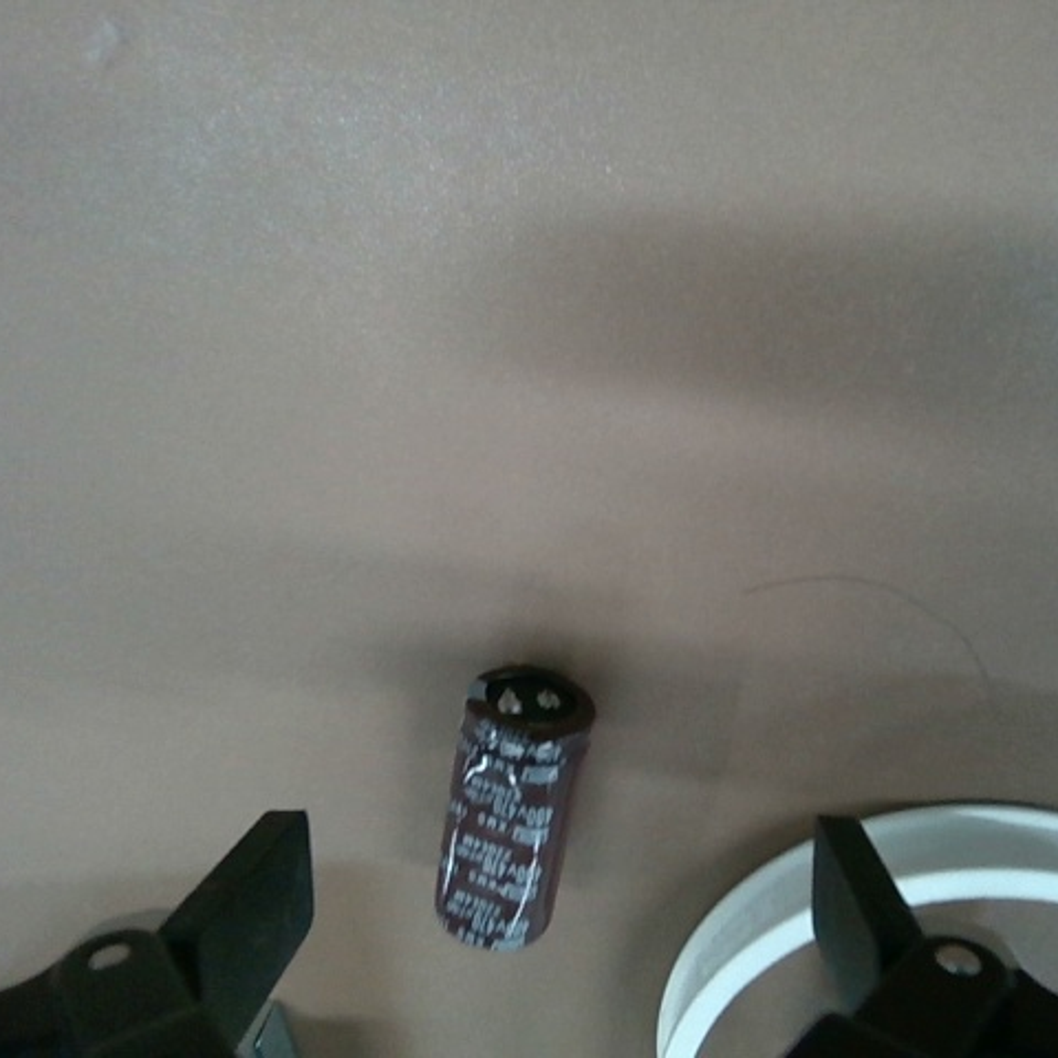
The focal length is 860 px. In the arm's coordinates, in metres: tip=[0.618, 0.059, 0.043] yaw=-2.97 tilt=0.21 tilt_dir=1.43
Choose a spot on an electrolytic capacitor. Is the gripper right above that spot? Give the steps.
Electrolytic capacitor: pixel (512, 805)
Where the gripper would land: (576, 785)
Gap right in the picture: about -0.014 m
Gap up in the picture: about -0.004 m
Picture right, in the arm's axes = (cos(yaw), sin(yaw)) = (cos(-2.97), sin(-2.97)) = (-0.985, -0.171)
Picture up, in the arm's axes = (-sin(yaw), cos(yaw)) = (0.171, -0.985)
Move = gap right * picture right + gap up * picture up = -0.014 * (-0.985, -0.171) + (-0.004) * (0.171, -0.985) = (0.013, 0.006) m
New position = tip + move = (0.618, 0.059) + (0.013, 0.006) = (0.631, 0.065) m
Distance to move = sqrt(0.013^2 + 0.006^2) = 0.014 m
Lined up (within 0.02 m)? 0.014 < 0.02, so yes
